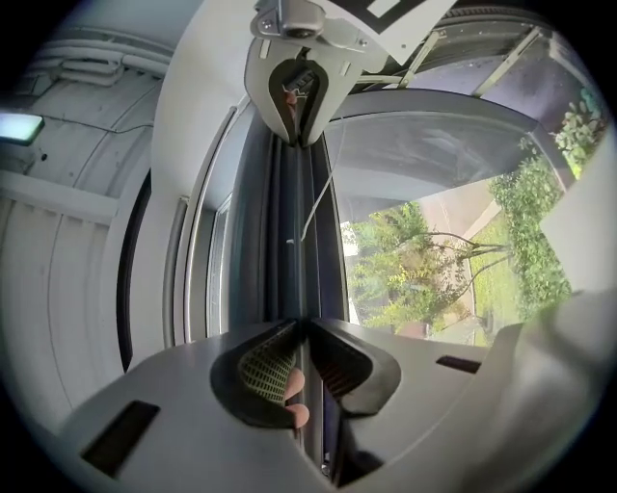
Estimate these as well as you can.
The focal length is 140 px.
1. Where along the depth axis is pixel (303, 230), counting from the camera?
approx. 12.7 centimetres
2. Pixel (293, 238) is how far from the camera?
approx. 12.5 centimetres
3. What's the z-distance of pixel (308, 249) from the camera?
approx. 12.6 centimetres
